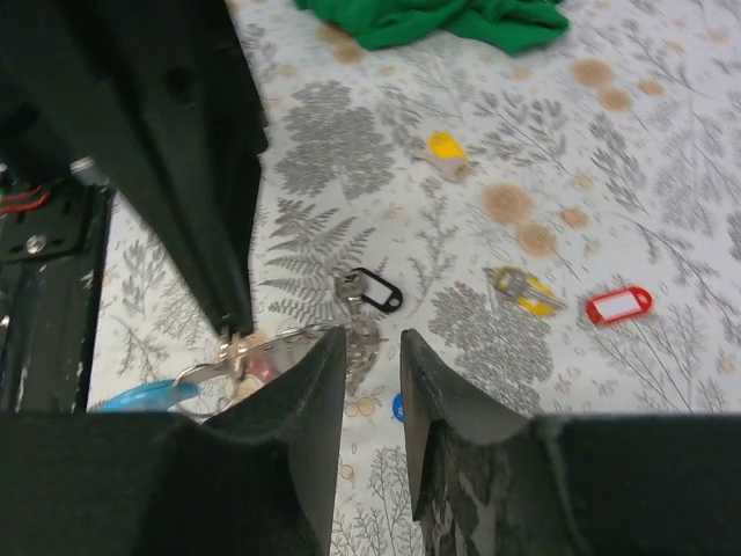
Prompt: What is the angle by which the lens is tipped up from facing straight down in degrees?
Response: About 28 deg

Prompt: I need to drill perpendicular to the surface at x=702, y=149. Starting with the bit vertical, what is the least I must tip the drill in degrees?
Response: About 0 deg

